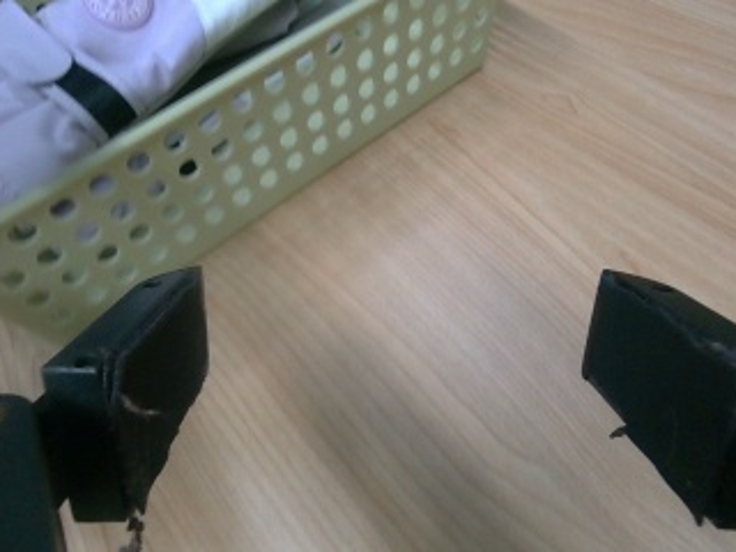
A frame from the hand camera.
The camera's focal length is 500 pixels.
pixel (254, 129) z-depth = 0.201 metres
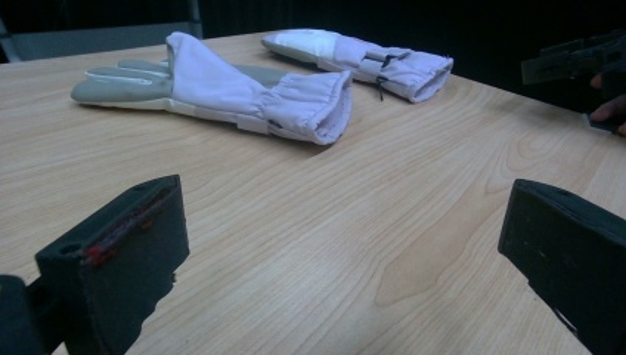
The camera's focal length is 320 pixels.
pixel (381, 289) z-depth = 0.153 metres
